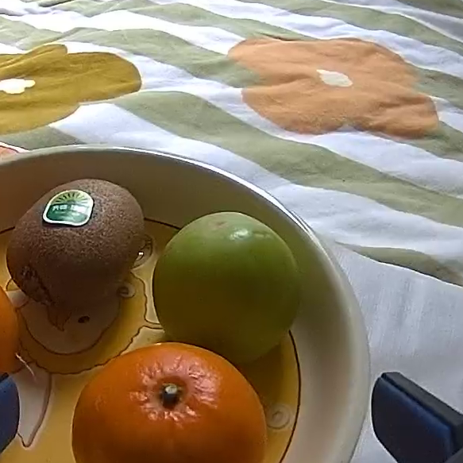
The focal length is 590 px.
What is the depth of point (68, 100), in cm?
67.6
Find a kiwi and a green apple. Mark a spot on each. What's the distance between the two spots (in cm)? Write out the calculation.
Kiwi: at (74, 265), depth ≈ 21.5 cm
Green apple: at (224, 279), depth ≈ 20.2 cm
Gap across the image ≈ 5.4 cm
Depth gap = 21.5 − 20.2 = 1.3 cm
Straight-line distance = √(gap across the image² + depth gap²) = √(5.4² + 1.3²) = 5.6 cm
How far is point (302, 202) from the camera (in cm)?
58.4
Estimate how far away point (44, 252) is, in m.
0.215
